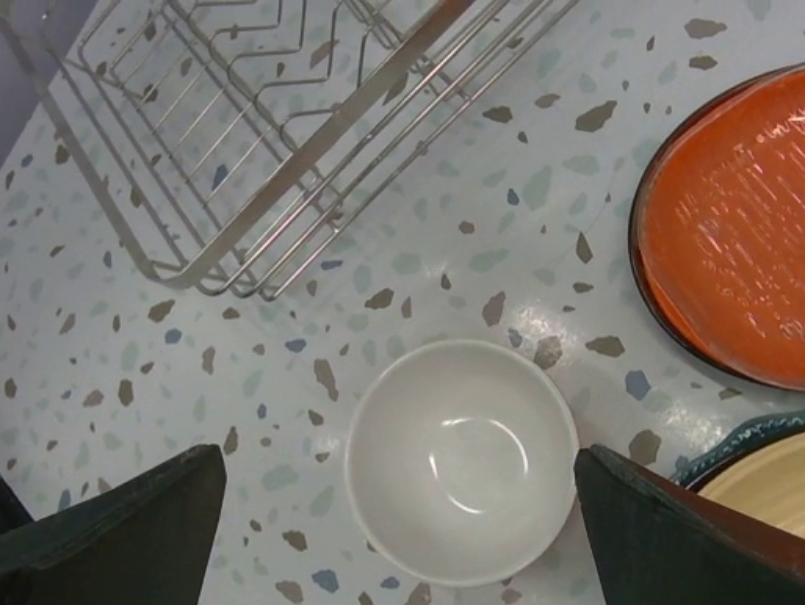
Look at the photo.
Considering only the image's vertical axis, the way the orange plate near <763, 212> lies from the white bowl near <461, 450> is up.
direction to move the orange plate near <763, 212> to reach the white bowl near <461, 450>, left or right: left
